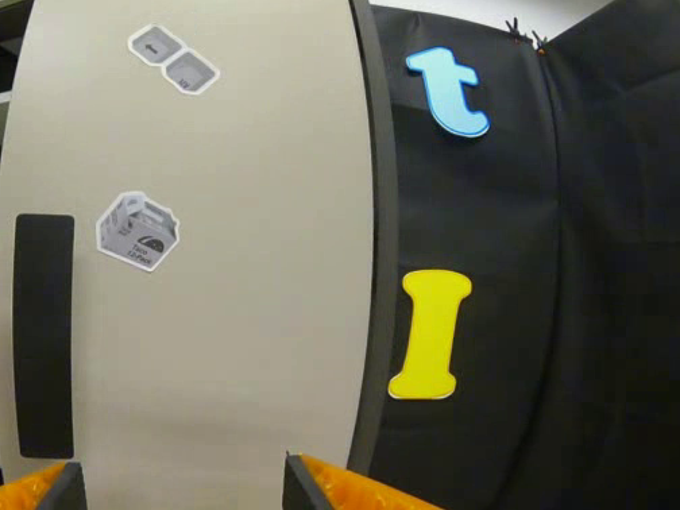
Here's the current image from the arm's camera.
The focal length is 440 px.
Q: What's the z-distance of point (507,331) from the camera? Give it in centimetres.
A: 98.8cm.
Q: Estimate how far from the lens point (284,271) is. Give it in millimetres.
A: 294mm.
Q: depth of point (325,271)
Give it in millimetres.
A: 302mm.
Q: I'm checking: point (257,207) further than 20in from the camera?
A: No.
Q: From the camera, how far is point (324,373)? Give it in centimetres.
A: 29.8cm.
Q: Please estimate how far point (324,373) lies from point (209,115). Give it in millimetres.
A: 224mm.
